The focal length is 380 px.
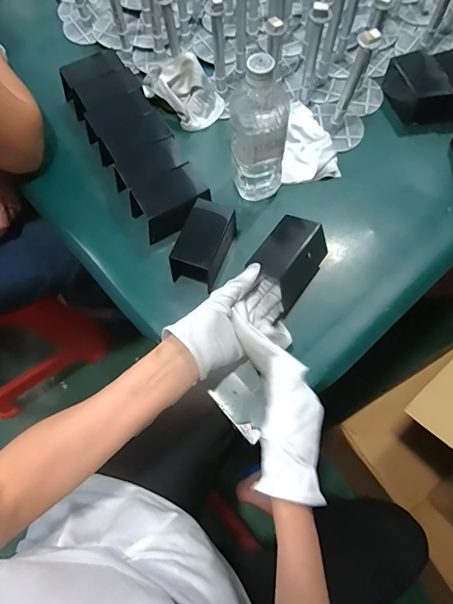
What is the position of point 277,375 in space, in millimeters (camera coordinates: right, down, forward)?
(51, 74, 378)

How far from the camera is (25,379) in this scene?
3.423 ft

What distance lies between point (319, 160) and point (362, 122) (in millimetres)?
112

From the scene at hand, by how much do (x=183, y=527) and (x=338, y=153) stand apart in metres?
0.57

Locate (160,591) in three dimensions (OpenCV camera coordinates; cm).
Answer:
(-6.0, 26.6, 34.9)

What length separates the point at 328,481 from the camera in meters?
1.08

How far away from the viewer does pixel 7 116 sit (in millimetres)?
497

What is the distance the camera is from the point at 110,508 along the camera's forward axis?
46.9 centimetres

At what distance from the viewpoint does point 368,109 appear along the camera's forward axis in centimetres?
63.0

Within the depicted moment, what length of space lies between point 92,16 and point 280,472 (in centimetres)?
83.1

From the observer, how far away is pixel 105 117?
0.57 meters

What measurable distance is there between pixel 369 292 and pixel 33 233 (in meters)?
0.58

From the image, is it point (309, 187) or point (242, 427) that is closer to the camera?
point (242, 427)

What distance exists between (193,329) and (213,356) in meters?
0.04

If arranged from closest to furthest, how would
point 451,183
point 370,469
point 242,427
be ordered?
1. point 242,427
2. point 451,183
3. point 370,469

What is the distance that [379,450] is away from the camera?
2.600 ft

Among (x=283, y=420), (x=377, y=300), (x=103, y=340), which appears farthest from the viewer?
(x=103, y=340)

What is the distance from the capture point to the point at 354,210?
1.868 ft

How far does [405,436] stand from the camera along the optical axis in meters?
0.80

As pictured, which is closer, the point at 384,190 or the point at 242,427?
the point at 242,427

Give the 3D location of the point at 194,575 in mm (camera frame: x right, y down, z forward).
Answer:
(-35, 300, 418)

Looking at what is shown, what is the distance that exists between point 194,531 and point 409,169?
593 mm

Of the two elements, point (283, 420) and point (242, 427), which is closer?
point (283, 420)
